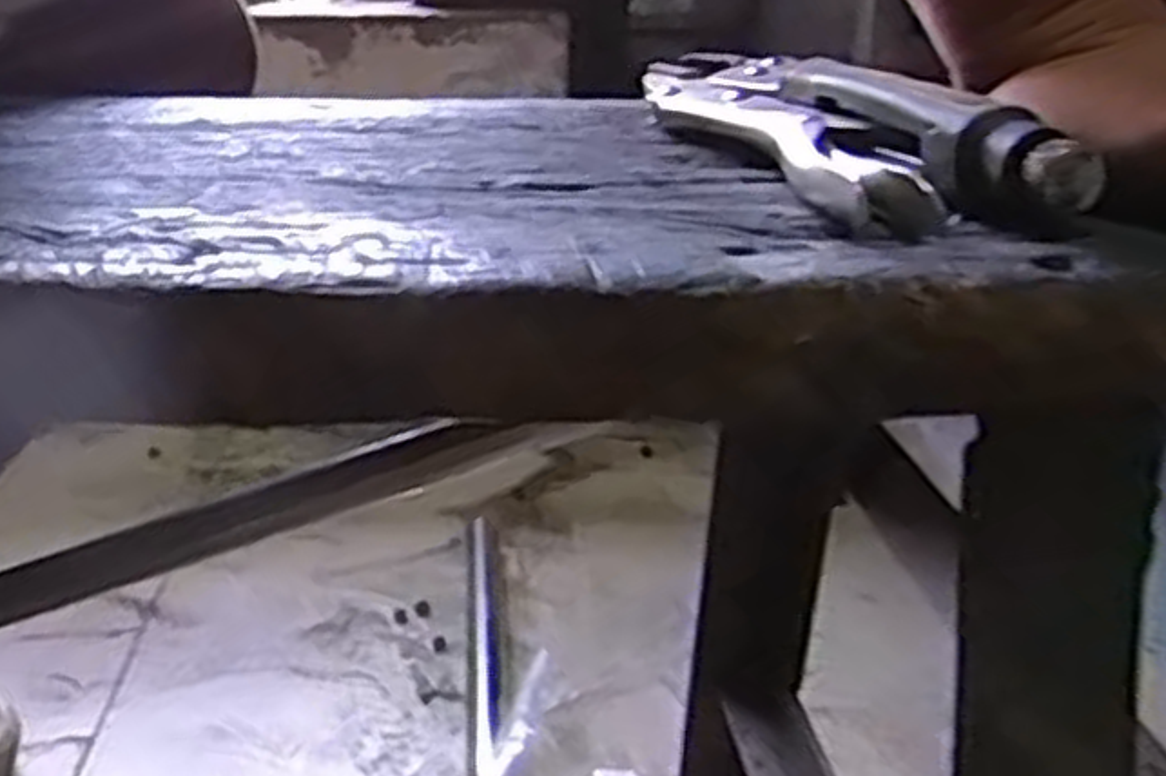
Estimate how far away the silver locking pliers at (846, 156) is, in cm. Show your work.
Edges: (641, 89), (1105, 190)
Real size across the view: about 13.7 cm
Apparent size = sqrt((1105 - 641)^2 + (190 - 89)^2) = 475 px
Focal length: about 1320 px
Distance from the camera = focal length * real size / apparent size = 1320 * 13.7 / 475 = 38.1 cm
